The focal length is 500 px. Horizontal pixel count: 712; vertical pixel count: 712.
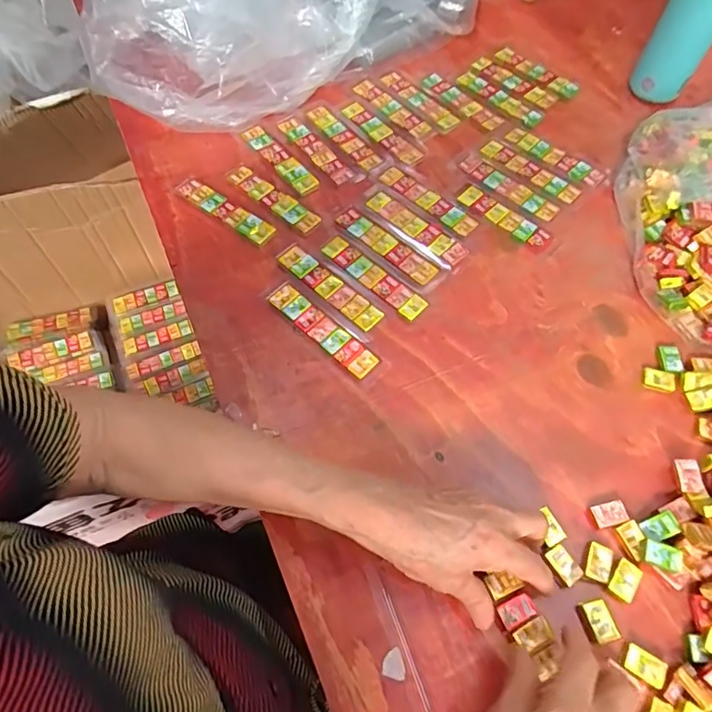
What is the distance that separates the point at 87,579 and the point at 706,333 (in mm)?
516

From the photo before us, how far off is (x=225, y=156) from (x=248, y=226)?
118 millimetres

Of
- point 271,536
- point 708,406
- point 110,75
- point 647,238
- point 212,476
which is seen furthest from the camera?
point 110,75

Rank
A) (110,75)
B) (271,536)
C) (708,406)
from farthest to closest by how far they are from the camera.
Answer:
(110,75) > (708,406) > (271,536)

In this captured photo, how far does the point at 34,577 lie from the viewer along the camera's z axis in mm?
241

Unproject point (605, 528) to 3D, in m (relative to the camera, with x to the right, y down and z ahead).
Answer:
(0.189, 0.130, 0.386)

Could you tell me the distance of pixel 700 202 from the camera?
492 mm

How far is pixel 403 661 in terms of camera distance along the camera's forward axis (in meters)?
0.35

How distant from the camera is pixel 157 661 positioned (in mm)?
281

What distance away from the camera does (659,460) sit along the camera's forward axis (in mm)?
415

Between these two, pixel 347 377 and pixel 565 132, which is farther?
pixel 565 132

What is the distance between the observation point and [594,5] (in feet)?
2.36

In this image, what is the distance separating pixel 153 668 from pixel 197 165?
47.8 centimetres

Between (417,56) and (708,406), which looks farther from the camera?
(417,56)

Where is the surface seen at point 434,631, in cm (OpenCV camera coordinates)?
(5.5, 19.2, 35.5)

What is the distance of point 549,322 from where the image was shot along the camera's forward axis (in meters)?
0.48

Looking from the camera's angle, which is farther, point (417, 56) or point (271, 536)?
point (417, 56)

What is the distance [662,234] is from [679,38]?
9.55 inches

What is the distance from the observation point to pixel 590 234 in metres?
0.52

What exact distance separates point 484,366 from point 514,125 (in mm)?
324

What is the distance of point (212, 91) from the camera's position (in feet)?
1.85

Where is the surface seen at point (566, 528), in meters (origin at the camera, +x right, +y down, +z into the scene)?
(0.160, 0.130, 0.386)

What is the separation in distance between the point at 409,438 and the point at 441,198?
27.0 centimetres
